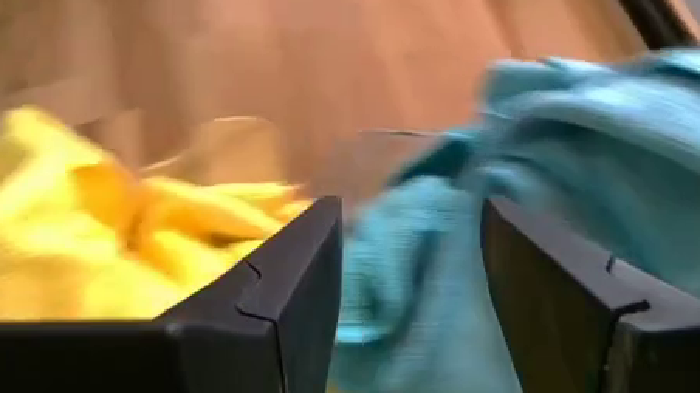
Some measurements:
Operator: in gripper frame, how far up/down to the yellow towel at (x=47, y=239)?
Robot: 4.5cm down.
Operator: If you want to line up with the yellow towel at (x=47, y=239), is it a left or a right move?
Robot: Left.
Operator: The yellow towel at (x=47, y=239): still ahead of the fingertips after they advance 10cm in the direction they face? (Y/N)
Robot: N.
